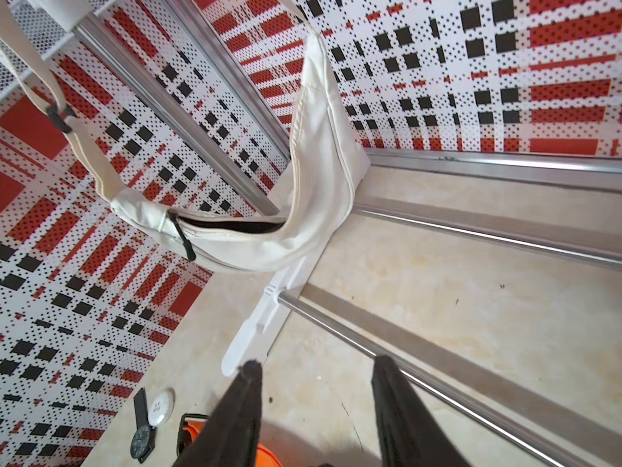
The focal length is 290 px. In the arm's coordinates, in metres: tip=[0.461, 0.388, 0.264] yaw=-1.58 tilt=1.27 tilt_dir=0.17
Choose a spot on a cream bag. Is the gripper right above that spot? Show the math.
Cream bag: at (231, 244)
Where the gripper would land: (453, 466)
Error right in the picture ≈ -0.126 m
Error up in the picture ≈ 0.146 m
Picture right, in the arm's axes = (cos(yaw), sin(yaw)) = (cos(-1.58), sin(-1.58)) = (-0.009, -1.000)
Picture up, in the arm's axes = (-sin(yaw), cos(yaw)) = (1.000, -0.009)
Move = error right × picture right + error up × picture up = -0.126 × (-0.009, -1.000) + 0.146 × (1.000, -0.009) = (0.147, 0.125) m
Goal = tip + move = (0.461, 0.388) + (0.147, 0.125) = (0.608, 0.513) m
Length of the move = √(0.147² + 0.125²) = 0.193 m
Lined up (within 0.02 m)? 0.193 ≥ 0.02, so no
